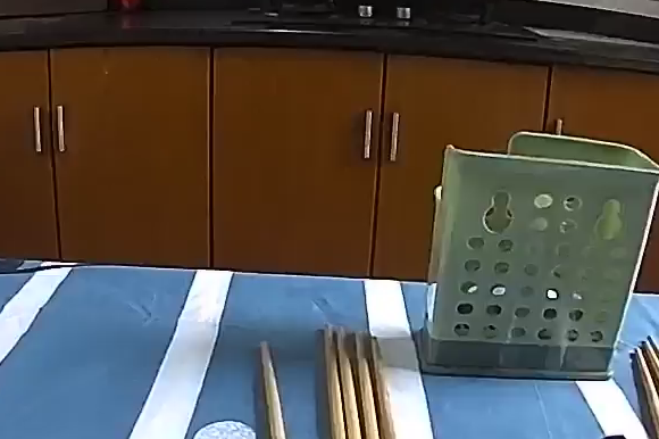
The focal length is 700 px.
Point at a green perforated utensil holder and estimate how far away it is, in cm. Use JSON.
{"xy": [539, 228], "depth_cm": 38.7}
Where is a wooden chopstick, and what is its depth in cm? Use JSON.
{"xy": [274, 407], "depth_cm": 38.1}
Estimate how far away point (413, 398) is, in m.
0.402
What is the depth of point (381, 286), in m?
0.546
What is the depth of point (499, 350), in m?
0.422
